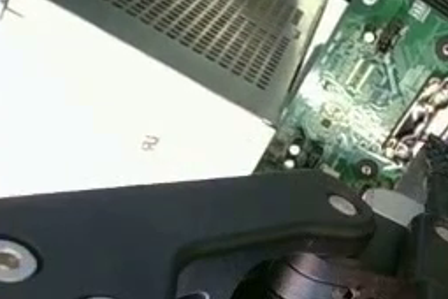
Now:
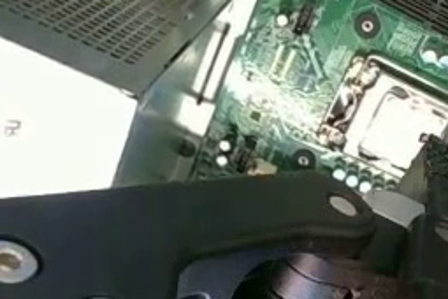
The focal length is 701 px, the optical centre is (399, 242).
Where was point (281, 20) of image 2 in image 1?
[368, 37]
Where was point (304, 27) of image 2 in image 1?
[388, 45]
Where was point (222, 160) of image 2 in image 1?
[289, 163]
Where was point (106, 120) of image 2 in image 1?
[240, 144]
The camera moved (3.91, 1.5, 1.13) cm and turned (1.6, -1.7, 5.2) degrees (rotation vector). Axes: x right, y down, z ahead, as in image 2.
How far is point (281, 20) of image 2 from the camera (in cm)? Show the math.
Match in image 1: (368, 37)
Lens distortion: small
Without the rotation = (368, 37) rotated by (-1.6, 1.7, -5.2) degrees = (372, 61)
Parallax in x = 372 - 281 = 91 px
Pixels from centre = 372 - 399 = -27 px
Depth = (focal length * move right - pixels from centre * move ahead) / parallax = (701 * 3.91 - (-27) * 1.13) / 91 = (2740.91 - (-30.51)) / 91 = 2771.42 / 91 = 30.5 cm
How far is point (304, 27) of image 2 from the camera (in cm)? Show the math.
Match in image 1: (388, 45)
Lens distortion: small
Without the rotation = (388, 45) rotated by (-1.6, 1.7, -5.2) degrees = (392, 67)
Parallax in x = 392 - 304 = 88 px
Pixels from centre = 392 - 399 = -7 px
Depth = (focal length * move right - pixels from centre * move ahead) / parallax = (701 * 3.91 - (-7) * 1.13) / 88 = (2740.91 - (-7.91)) / 88 = 2748.82 / 88 = 31.2 cm
